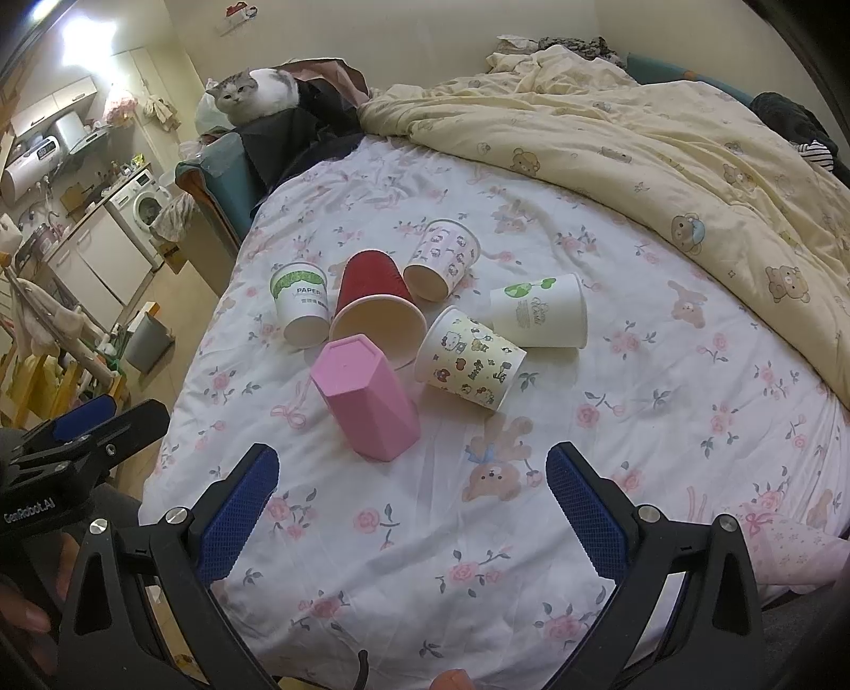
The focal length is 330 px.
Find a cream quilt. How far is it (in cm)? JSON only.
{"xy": [515, 120], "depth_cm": 46.3}
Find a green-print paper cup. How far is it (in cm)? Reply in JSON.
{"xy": [299, 286], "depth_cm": 33.7}
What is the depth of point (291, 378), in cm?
33.4
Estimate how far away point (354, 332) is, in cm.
28.3
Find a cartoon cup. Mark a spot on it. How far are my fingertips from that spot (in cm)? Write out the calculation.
Where the fingertips would meet: pixel (415, 443), depth: about 12.9 cm
Cartoon cup: pixel (461, 358), depth: about 23.6 cm
Forward = object depth - fingertip depth = 23.6 - 12.9 = 10.7 cm
Right of the fingertips: about 3.5 cm
Down from the fingertips: about -3.3 cm
Total distance = sqrt(forward^2 + right^2 + down^2) = sqrt(10.7^2 + 3.5^2 + (-3.3)^2) = 11.7 cm
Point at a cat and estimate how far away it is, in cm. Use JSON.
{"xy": [252, 94], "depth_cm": 57.9}
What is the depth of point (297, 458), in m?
0.27
